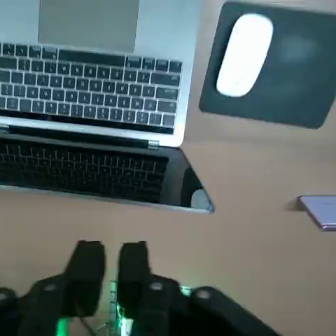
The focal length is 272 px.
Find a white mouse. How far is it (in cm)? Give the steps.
Location: (244, 55)
Edges: (226, 50), (264, 61)
Apparent size = √((264 − 226)² + (61 − 50)²) = 40 px
Actual size ≈ 6.0 cm
Depth = focal length × actual size ÷ apparent size = 272 × 6.0 ÷ 40 = 40.8 cm
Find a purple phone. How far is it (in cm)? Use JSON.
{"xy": [327, 212], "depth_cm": 47.6}
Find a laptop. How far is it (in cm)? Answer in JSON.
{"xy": [85, 84], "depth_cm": 39.1}
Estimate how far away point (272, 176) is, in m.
0.503
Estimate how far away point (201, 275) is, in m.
0.627
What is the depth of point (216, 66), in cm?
43.0
